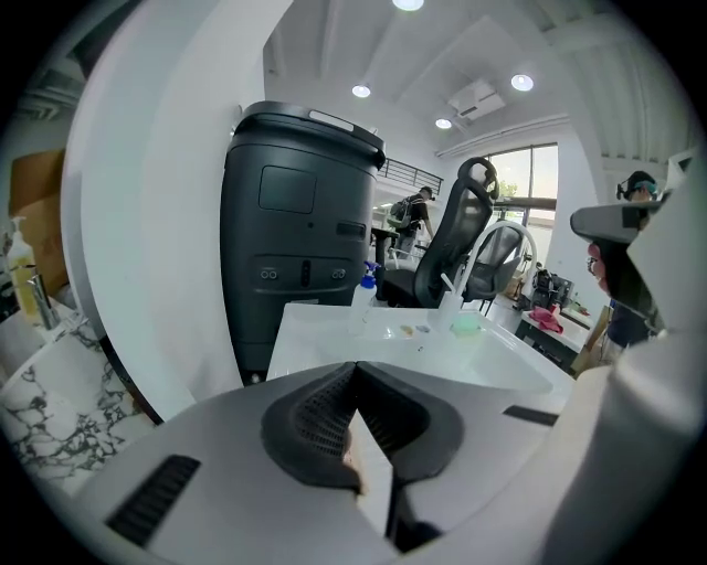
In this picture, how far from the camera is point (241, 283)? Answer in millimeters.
447 millimeters.
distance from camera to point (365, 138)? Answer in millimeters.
413 millimeters.
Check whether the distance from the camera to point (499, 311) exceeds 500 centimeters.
No.
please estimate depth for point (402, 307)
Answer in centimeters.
84.2 centimeters.
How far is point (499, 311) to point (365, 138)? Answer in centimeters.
358.8 centimeters.
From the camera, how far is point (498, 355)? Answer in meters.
0.405 meters.
